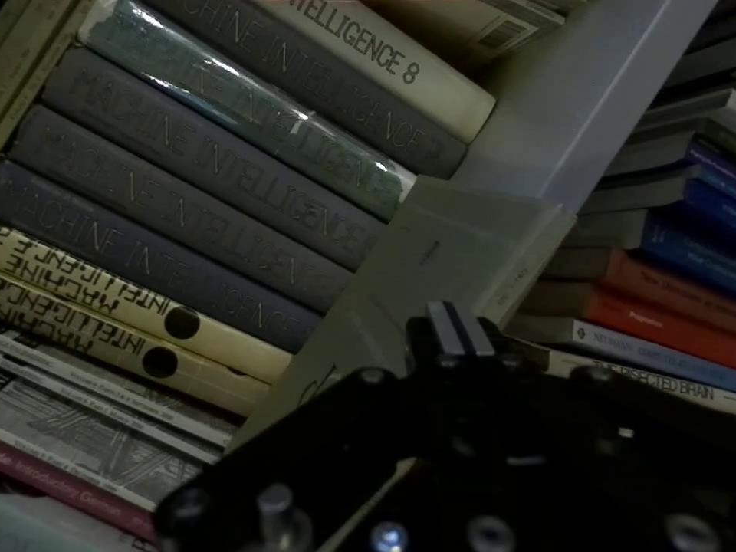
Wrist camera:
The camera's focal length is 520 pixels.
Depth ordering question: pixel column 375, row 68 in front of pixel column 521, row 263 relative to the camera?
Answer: no
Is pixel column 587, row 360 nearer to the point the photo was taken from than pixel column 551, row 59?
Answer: no
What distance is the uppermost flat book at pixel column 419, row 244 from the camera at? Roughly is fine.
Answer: In this image, the depth of the uppermost flat book at pixel column 419, row 244 is roughly 12 inches.
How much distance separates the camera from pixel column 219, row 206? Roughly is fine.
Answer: Relative to the camera, pixel column 219, row 206 sits at a depth of 14 inches.
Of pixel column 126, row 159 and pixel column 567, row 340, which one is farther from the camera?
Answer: Between pixel column 567, row 340 and pixel column 126, row 159, the more distant from the lens is pixel column 567, row 340.
